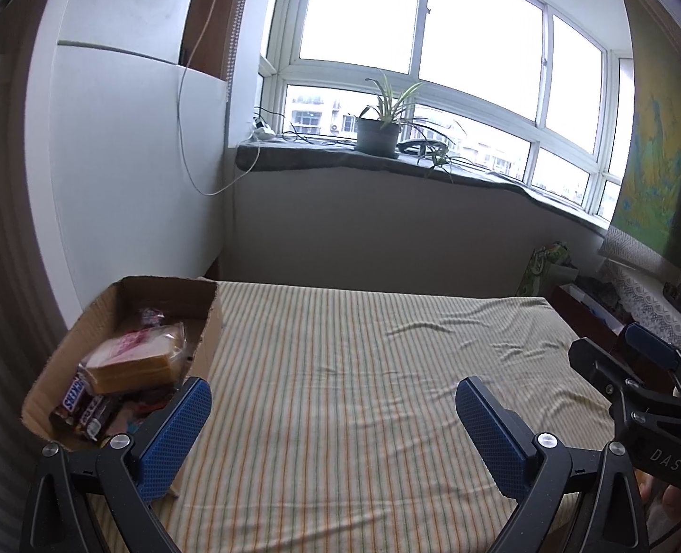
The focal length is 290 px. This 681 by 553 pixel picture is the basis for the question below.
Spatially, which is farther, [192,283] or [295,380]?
[192,283]

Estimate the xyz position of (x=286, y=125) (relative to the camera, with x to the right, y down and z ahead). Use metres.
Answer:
(-0.288, -0.823, 1.406)

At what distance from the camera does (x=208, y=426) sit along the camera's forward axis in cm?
23.3

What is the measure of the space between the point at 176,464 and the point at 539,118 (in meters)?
2.156

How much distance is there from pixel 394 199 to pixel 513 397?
651 millimetres

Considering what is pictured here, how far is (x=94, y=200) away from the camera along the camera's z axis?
0.261 metres

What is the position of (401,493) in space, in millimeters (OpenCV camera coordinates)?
(55, 189, 199)

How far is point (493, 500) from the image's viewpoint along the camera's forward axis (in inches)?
7.36

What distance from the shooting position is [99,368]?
0.623 ft

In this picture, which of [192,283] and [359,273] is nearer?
[192,283]

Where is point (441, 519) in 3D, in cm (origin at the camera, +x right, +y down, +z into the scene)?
(9.0, 20.8, 17.4)

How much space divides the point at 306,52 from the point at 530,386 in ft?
5.465

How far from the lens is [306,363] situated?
333mm

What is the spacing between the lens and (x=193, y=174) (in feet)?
1.864

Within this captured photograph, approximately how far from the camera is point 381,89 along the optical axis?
0.729 meters

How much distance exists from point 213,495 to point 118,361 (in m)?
0.147

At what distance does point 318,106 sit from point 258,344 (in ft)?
4.680

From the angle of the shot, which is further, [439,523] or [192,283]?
[192,283]

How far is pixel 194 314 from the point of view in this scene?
14.19 inches

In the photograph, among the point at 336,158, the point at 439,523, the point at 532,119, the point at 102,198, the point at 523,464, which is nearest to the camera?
the point at 523,464

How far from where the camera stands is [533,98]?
1.314 meters

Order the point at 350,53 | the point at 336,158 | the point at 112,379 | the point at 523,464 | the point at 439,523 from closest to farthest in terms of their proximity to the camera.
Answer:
the point at 523,464 → the point at 439,523 → the point at 112,379 → the point at 336,158 → the point at 350,53

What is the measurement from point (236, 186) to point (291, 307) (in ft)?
1.740
